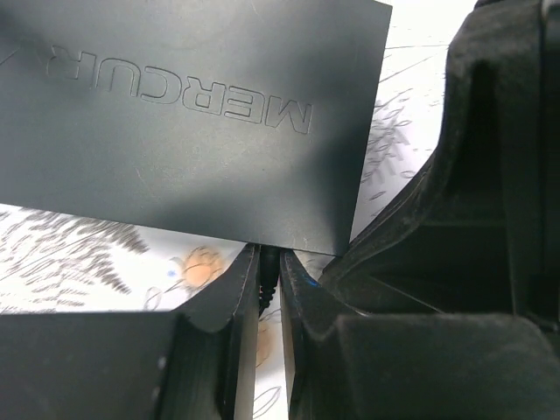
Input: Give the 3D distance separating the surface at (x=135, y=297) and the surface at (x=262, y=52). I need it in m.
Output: 0.111 metres
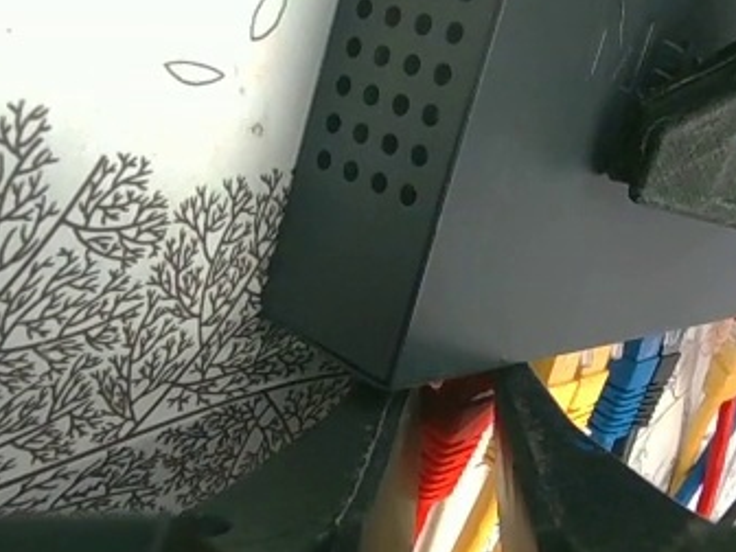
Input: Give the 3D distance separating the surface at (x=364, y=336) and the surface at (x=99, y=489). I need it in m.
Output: 0.039 metres
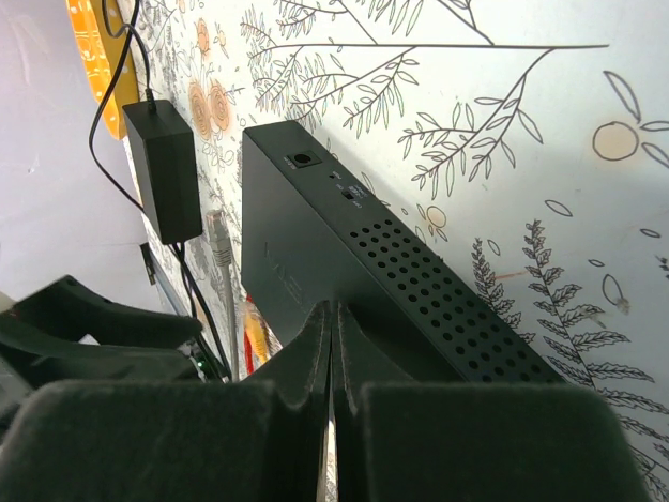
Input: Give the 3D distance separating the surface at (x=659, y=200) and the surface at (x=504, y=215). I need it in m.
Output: 0.036 metres
